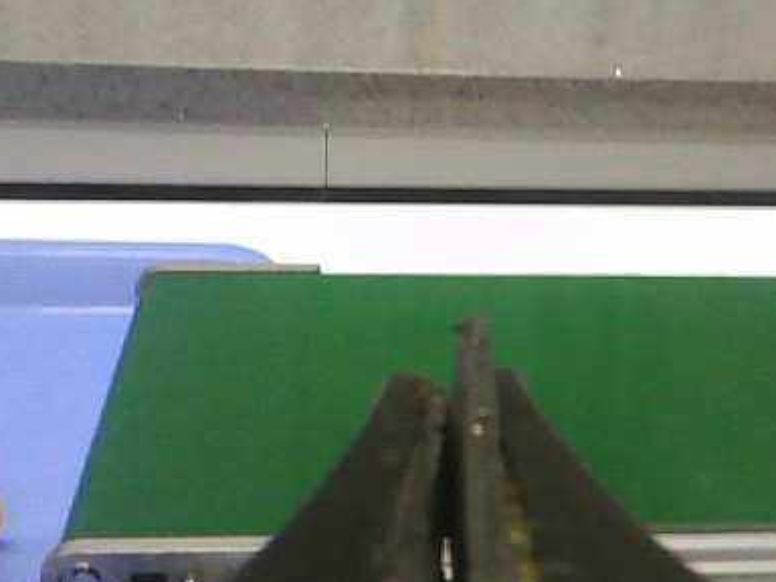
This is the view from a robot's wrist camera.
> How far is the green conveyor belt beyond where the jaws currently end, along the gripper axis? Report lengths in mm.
244 millimeters from the fingertips.
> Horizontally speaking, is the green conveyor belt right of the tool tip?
yes
